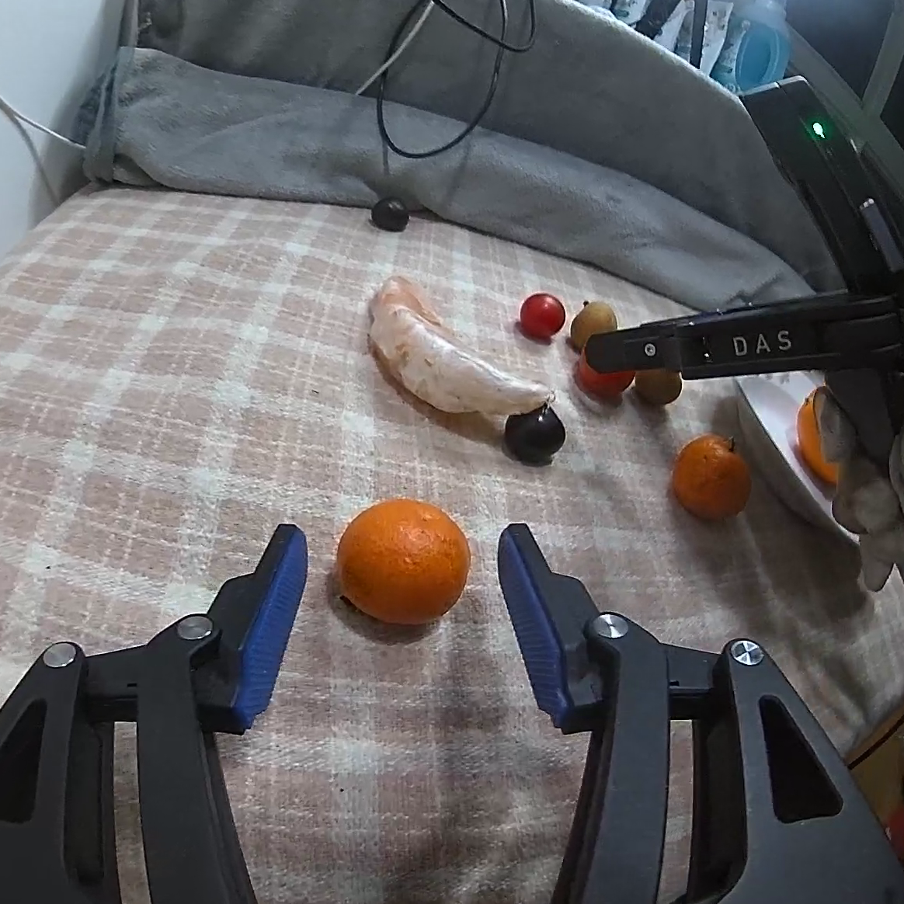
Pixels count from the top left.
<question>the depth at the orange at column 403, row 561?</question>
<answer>Maybe 11.3 cm.</answer>
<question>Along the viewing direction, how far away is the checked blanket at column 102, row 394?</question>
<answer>15.3 cm from the camera.</answer>
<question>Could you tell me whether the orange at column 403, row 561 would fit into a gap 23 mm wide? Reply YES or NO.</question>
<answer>NO.</answer>
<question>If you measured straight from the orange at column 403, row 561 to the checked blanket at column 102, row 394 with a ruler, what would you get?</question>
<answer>About 12.7 cm.</answer>
